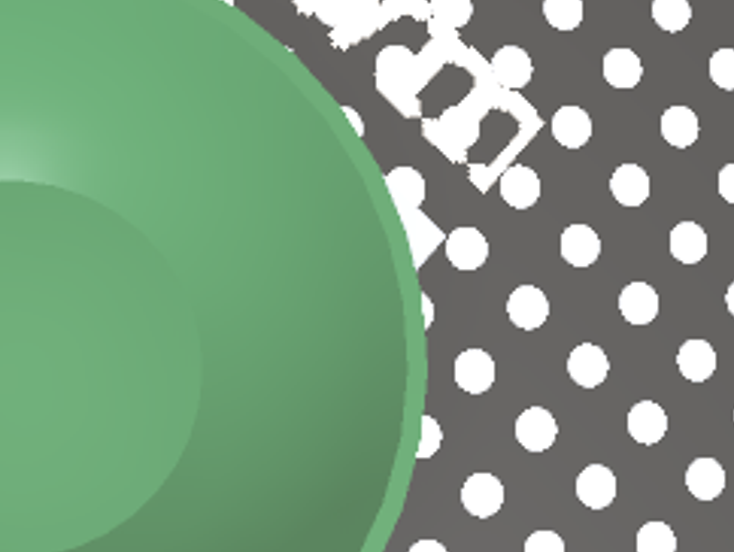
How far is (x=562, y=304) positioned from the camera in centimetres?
21.5

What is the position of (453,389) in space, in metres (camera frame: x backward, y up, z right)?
(-0.207, -0.020, 0.015)

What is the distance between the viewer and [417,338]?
0.17 metres

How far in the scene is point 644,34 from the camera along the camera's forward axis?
8.95 inches

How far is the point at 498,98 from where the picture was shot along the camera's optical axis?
0.711 ft

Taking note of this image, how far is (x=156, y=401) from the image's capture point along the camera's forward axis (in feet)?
0.61

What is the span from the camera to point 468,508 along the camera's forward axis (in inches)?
8.07

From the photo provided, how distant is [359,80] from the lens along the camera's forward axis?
8.23 inches

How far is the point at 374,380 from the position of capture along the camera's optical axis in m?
0.17

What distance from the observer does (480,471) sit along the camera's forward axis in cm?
20.6
